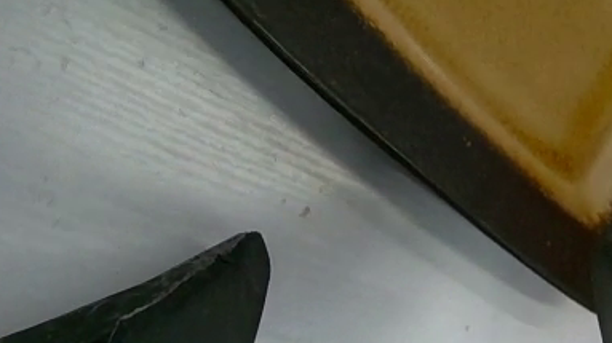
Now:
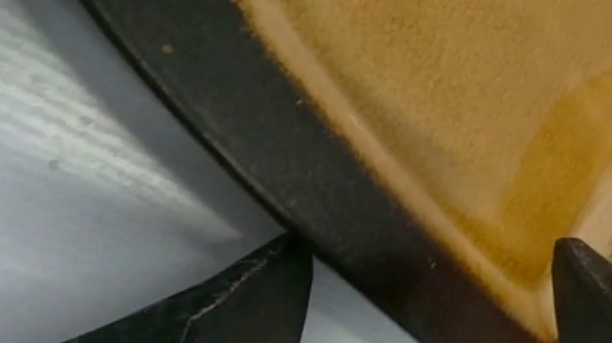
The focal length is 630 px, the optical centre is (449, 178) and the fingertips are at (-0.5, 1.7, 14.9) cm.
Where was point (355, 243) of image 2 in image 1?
[393, 120]
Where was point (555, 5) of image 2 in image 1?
out of view
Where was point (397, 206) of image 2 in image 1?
[431, 91]
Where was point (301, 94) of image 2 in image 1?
out of view
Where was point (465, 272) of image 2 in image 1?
[502, 154]
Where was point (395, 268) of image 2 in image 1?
[433, 146]
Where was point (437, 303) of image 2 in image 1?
[477, 181]
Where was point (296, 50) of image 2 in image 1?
out of view
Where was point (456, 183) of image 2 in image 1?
[489, 77]
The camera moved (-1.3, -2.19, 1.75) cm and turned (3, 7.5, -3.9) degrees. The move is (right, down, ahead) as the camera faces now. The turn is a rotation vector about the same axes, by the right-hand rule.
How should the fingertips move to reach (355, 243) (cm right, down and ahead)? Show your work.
Same point in image 1: (393, 120)
Lens distortion: small
With the camera's turn undone = (393, 120) rotated by (-3, -7.5, 3.9) degrees = (312, 146)
Parallax in y = 146 - 243 = -97 px
Pixels from centre = 146 - 178 = -32 px
Depth = (focal length · move down - pixels from centre · move ahead) / parallax = (630 · (-2.19) - (-32) · 1.75) / (-97) = (-1379.7 - (-56)) / (-97) = -1323.7 / (-97) = 13.6 cm
Right of the camera = (x - centre x) · depth / focal length = (355 - 449) · 13.6 / 630 = -2.0 cm
Down from the camera = (y - centre y) · depth / focal length = (243 - 178) · 13.6 / 630 = 1.4 cm
Offset = (right, down, depth) - fingertips = (-2.0, 1.4, 13.6) - (-0.5, 1.7, 14.9) = (-1.5, -0.3, -1.3) cm
Between the fingers? maybe
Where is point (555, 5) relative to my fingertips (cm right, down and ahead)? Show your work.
Same point in image 1: out of view, so can't triangulate
Depth by eye ≈ 19.9 cm
Right of the camera = (x - centre x) · depth / focal length = (555 - 449) · 19.9 / 630 = 3.3 cm
Down from the camera = (y - centre y) · depth / focal length = (5 - 178) · 19.9 / 630 = -5.5 cm
Offset = (right, down, depth) - fingertips = (3.3, -5.5, 19.9) - (-0.5, 1.7, 14.9) = (3.8, -7.2, 5.0) cm
Between the fingers? no
